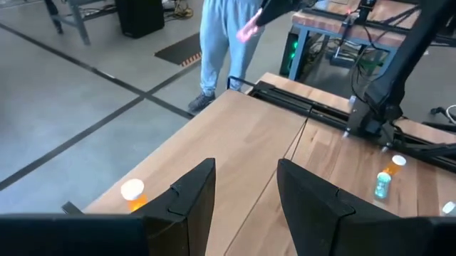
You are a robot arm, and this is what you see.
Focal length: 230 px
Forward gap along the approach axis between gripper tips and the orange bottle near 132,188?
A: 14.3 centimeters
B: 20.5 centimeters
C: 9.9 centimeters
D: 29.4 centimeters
A
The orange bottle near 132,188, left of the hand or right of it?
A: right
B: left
B
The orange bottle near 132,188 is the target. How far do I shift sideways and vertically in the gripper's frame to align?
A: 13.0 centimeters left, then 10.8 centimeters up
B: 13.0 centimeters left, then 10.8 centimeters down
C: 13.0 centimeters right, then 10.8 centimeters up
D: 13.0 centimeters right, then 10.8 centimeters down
B
